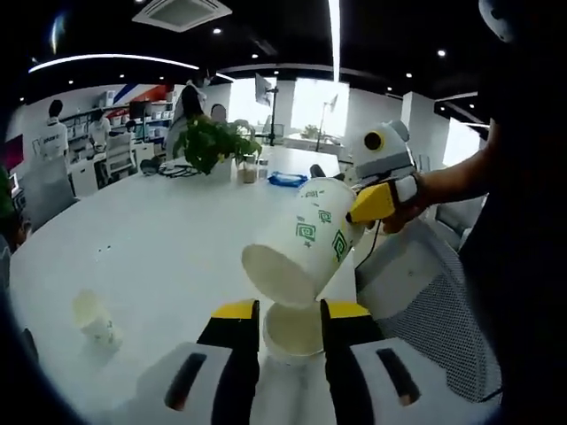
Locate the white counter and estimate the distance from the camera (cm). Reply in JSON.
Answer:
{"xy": [168, 248], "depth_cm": 37.3}

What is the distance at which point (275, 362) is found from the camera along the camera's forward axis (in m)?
0.196

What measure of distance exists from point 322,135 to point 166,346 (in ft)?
11.789

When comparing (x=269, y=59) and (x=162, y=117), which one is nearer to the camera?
(x=269, y=59)

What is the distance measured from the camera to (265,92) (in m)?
1.927

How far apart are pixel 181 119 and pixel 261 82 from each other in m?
1.100

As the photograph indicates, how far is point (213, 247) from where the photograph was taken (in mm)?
407

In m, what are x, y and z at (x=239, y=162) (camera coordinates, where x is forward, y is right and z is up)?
(0.811, -0.220, 0.223)

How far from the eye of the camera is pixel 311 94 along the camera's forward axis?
15.740 ft

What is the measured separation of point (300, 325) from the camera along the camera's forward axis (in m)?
0.158

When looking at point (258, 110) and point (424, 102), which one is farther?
point (258, 110)

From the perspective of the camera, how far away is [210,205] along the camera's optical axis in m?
0.591

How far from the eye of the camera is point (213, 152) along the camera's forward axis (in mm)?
700

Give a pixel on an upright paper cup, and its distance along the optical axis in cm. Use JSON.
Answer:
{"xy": [292, 330], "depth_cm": 15.2}

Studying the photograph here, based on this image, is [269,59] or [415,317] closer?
[415,317]

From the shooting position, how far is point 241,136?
738 millimetres

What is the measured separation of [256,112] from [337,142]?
10.161 ft

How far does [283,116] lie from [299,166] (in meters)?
4.723

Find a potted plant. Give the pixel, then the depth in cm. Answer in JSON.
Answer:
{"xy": [211, 145], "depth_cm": 65.2}

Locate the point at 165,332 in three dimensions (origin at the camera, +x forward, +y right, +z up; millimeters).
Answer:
(198, -191, -188)
